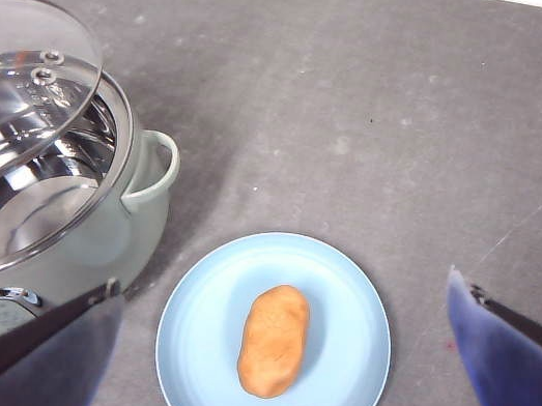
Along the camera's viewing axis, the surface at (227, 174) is 52.8 centimetres out.
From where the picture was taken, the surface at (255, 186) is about 51.7 centimetres away.
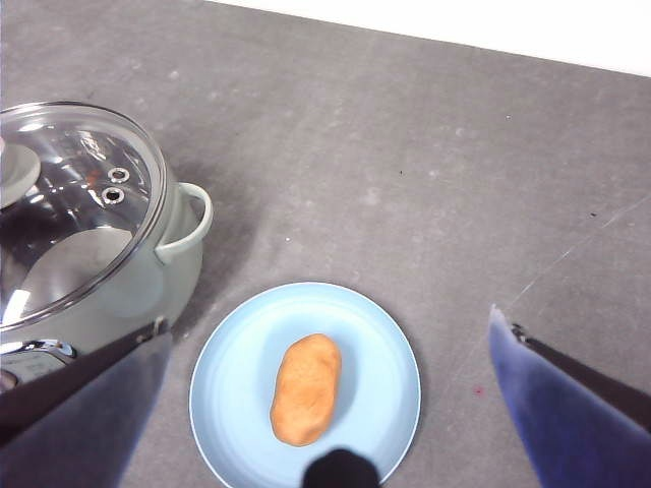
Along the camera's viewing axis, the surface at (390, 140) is 59.9 centimetres out.
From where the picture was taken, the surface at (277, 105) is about 63.9 centimetres away.
